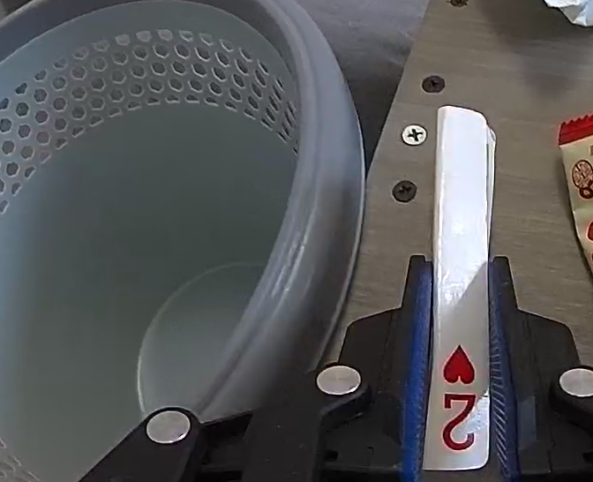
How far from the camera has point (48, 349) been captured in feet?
1.13

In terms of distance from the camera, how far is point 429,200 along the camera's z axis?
16.8 cm

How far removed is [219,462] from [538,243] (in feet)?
0.38

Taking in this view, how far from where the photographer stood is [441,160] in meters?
0.12

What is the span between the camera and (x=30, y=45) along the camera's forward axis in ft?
0.89

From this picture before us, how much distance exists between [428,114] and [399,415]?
0.13 m

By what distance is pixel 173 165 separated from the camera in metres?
0.35

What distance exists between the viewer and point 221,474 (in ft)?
0.24

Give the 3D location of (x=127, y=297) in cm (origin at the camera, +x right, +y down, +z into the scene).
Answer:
(-13.5, 4.7, 41.4)

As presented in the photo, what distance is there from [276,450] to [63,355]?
0.34m

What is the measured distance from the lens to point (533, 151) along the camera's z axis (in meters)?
0.16

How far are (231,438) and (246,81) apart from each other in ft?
0.70

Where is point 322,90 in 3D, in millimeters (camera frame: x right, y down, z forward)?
(7, -48, 169)

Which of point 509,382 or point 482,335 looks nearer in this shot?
point 509,382

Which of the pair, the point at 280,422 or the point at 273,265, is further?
the point at 273,265

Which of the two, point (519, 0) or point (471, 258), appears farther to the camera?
point (519, 0)

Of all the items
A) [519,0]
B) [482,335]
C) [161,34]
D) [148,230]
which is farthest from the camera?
[148,230]

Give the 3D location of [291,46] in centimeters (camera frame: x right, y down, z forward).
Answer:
(-0.4, -6.8, 18.4)

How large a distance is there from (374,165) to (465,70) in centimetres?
5.2

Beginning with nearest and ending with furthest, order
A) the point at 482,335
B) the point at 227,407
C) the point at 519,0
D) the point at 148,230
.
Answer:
the point at 482,335 < the point at 227,407 < the point at 519,0 < the point at 148,230

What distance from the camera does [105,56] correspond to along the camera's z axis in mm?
288

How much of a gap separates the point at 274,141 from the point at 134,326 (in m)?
0.23

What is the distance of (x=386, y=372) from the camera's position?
87 mm
